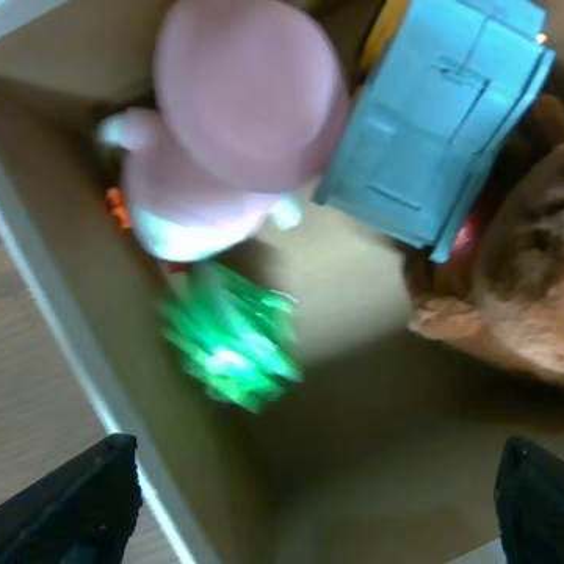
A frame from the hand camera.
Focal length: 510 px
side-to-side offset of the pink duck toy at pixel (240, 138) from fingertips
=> 1.9 centimetres to the left
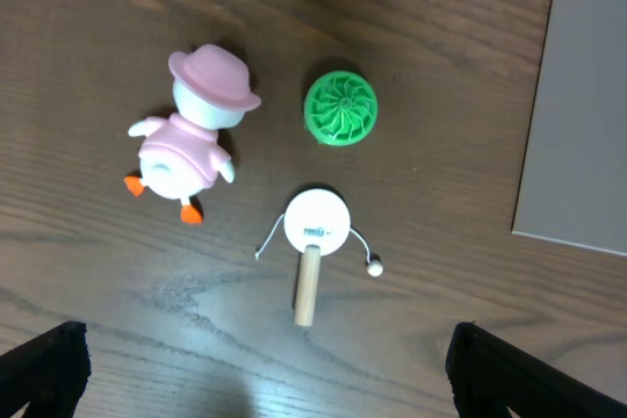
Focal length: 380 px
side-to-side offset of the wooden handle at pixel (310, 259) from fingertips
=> 3.5 centimetres to the right
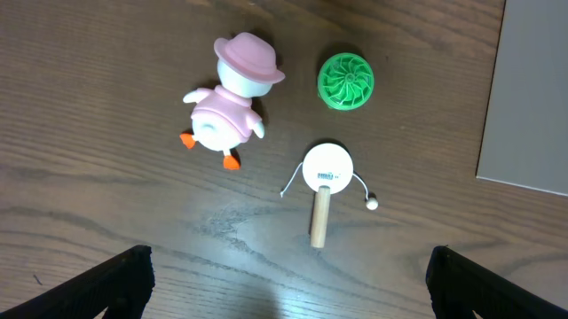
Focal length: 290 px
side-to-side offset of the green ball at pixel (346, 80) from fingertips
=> 5.4 centimetres to the right
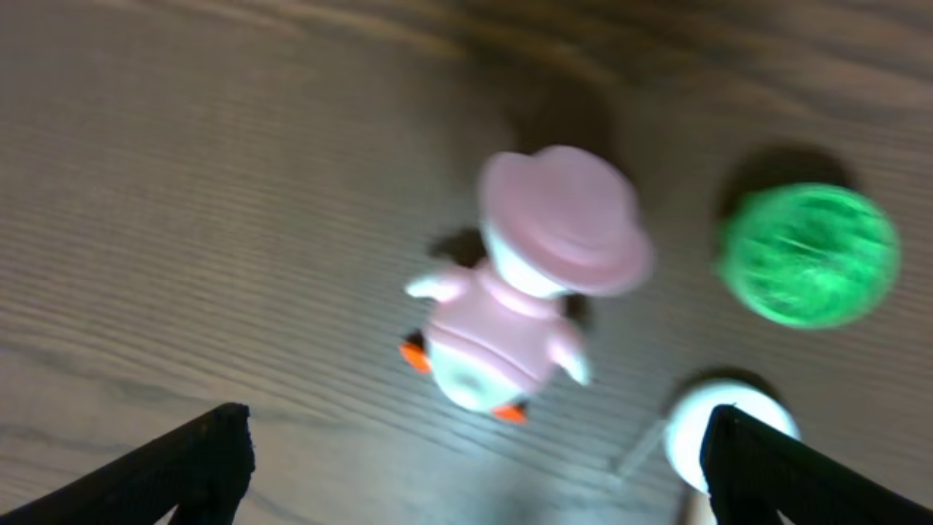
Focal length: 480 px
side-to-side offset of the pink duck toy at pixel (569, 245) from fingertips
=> 3.2 centimetres to the right
